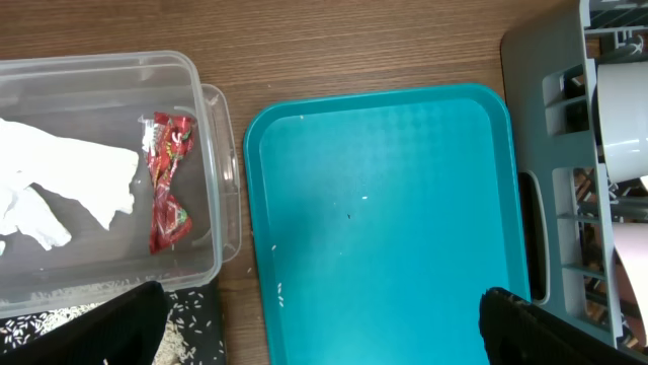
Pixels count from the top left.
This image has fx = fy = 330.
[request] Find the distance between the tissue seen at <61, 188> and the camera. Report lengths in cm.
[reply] Approx. 30.7 cm
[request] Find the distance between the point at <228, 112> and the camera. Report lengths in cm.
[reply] Approx. 35.5 cm
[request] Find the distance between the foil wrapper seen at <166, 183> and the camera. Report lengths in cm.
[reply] Approx. 30.3 cm
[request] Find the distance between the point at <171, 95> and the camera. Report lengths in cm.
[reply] Approx. 33.5 cm
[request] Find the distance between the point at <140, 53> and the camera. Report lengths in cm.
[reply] Approx. 25.0 cm
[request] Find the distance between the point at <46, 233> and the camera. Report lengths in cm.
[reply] Approx. 30.9 cm
